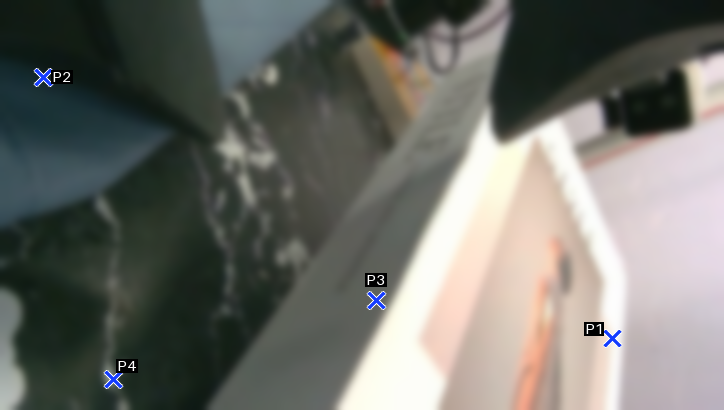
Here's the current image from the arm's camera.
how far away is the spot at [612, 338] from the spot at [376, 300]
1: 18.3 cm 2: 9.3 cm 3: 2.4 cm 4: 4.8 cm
1: 18.3 cm

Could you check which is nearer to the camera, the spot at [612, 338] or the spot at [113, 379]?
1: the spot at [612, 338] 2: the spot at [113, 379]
2: the spot at [113, 379]

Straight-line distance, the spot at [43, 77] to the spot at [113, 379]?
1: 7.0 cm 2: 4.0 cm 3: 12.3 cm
1: 7.0 cm

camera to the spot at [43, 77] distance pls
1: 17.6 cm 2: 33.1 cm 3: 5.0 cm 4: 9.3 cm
4: 9.3 cm

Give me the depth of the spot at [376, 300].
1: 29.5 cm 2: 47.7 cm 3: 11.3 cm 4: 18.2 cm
3: 11.3 cm

